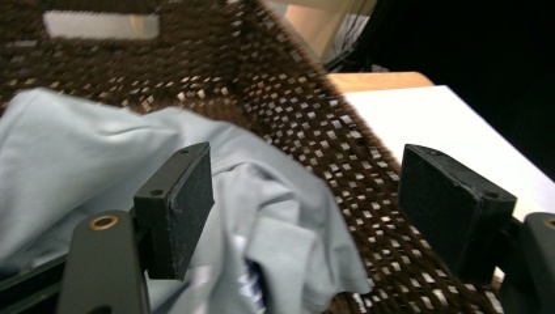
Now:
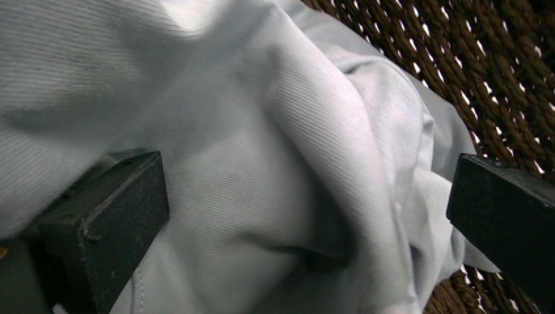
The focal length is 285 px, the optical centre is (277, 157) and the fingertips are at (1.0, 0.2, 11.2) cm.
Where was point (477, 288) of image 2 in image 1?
[358, 305]
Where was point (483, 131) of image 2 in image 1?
[341, 194]
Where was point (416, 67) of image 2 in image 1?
[302, 158]
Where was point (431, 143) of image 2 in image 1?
[296, 205]
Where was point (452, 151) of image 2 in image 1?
[319, 209]
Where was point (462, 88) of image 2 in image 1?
[326, 168]
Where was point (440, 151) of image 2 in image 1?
[307, 210]
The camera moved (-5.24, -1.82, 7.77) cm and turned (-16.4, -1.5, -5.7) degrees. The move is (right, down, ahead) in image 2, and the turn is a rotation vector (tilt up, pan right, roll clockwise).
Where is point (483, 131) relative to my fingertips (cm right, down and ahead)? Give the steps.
Same point in image 1: (341, 194)
Lens distortion: small
Corrected for the turn = (341, 194) rotated by (16.4, 1.5, 5.7) degrees = (349, 119)
Parallax in x = 349 - 483 = -134 px
Pixels from centre = 349 - 277 = 72 px
Depth = (focal length * move right - pixels from centre * move ahead) / parallax = (285 * (-5.24) - 72 * 7.77) / (-134) = (-1493.4 - 559.44) / (-134) = -2052.84 / (-134) = 15.3 cm
Right of the camera = (x - centre x) * depth / focal length = (483 - 277) * 15.3 / 285 = 11.1 cm
Down from the camera = (y - centre y) * depth / focal length = (131 - 157) * 15.3 / 285 = -1.4 cm
From the fingertips = (right, down, depth) - fingertips = (11.1, -1.4, 15.3) - (1.0, 0.2, 11.2) = (10.1, -1.6, 4.1) cm
Is that point where the fingertips would close? no
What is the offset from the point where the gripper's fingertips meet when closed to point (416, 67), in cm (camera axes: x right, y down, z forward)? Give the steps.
Same point in image 1: (302, 158)
Lens distortion: small
Corrected for the turn = (302, 158) rotated by (16.4, 1.5, 5.7) degrees = (315, 77)
Parallax in x = 315 - 416 = -101 px
Pixels from centre = 315 - 277 = 38 px
Depth = (focal length * move right - pixels from centre * move ahead) / parallax = (285 * (-5.24) - 38 * 7.77) / (-101) = (-1493.4 - 295.26) / (-101) = -1788.66 / (-101) = 17.7 cm
Right of the camera = (x - centre x) * depth / focal length = (416 - 277) * 17.7 / 285 = 8.6 cm
Down from the camera = (y - centre y) * depth / focal length = (67 - 157) * 17.7 / 285 = -5.6 cm
From the fingertips = (right, down, depth) - fingertips = (8.6, -5.6, 17.7) - (1.0, 0.2, 11.2) = (7.6, -5.8, 6.5) cm
Is that point where the fingertips would close? no
